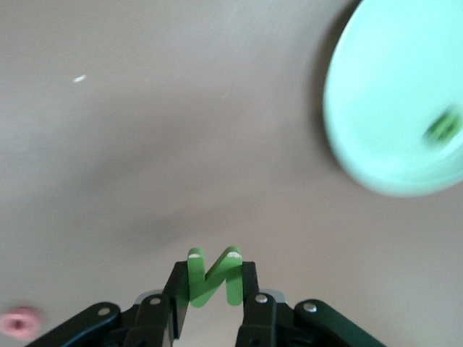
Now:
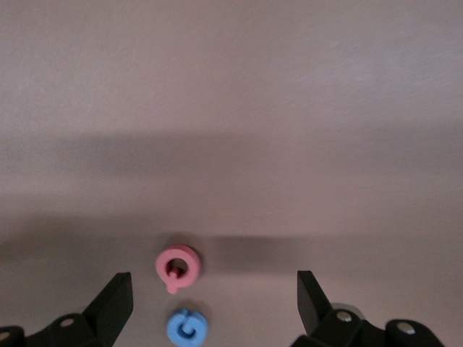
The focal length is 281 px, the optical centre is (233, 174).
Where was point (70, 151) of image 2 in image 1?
out of view
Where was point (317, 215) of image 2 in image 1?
[77, 254]
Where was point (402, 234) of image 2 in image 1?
[138, 244]
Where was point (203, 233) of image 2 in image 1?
[12, 295]
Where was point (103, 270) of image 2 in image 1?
out of view
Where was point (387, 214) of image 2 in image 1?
[120, 236]
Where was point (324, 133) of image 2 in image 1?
[44, 206]
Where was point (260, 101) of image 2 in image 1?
out of view
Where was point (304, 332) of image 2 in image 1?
on the gripper
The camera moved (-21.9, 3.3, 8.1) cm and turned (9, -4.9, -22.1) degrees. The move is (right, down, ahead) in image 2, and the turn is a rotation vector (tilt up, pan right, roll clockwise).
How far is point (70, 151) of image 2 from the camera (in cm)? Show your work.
In image 1: out of view, so can't triangulate
Estimated depth ~ 20.5 cm
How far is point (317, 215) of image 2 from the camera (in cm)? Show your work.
In image 1: (77, 254)
Lens distortion: small
With the camera's turn undone = (77, 254) rotated by (-9, 4.9, 22.1) degrees = (75, 237)
Disparity in x = 75 - 317 = -242 px
Pixels from centre = 75 - 233 = -158 px
Depth = (focal length * move right - pixels from centre * move ahead) / disparity = (281 * (-21.9) - (-158) * 8.1) / (-242) = (-6153.9 - (-1279.8)) / (-242) = -4874.1 / (-242) = 20.1 cm
